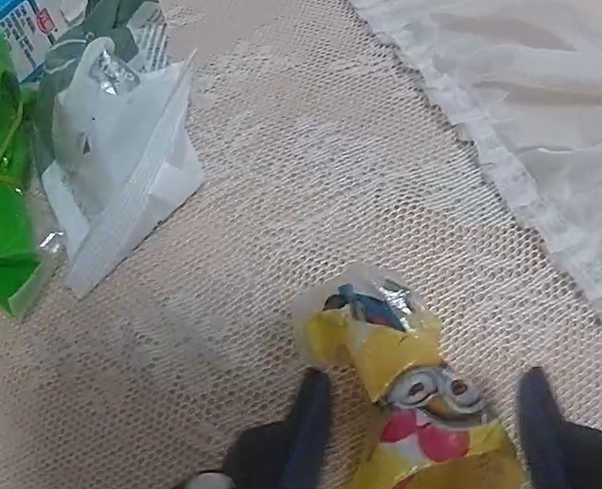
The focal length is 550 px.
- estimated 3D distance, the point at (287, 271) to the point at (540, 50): 11.3cm
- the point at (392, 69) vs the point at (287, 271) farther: the point at (392, 69)
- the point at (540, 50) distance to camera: 16.8cm
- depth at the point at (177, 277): 16.6cm
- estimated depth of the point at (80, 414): 15.1cm
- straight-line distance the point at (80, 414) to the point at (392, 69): 15.6cm
